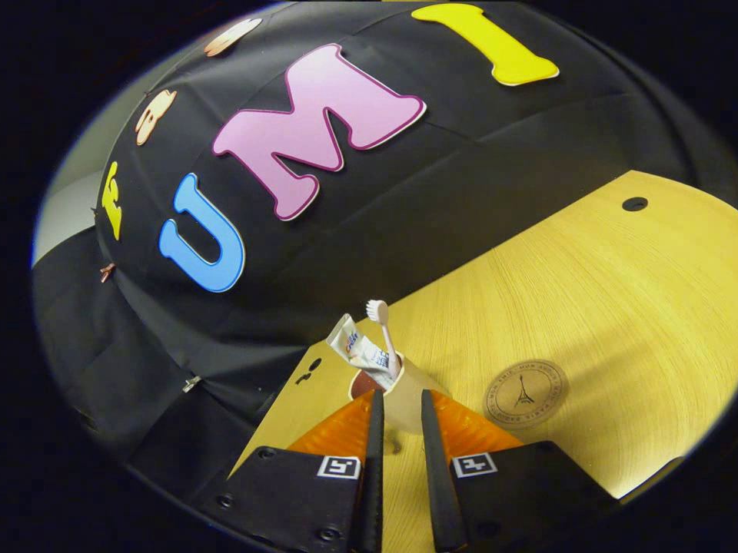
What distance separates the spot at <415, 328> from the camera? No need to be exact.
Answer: 44 centimeters
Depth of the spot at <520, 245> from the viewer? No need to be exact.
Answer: 40 centimeters
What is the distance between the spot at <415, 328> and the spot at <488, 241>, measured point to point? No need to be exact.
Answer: 25 centimeters
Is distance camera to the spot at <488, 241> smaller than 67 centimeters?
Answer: yes
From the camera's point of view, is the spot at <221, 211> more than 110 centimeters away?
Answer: no
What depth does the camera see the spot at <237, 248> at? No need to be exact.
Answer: 53 centimeters
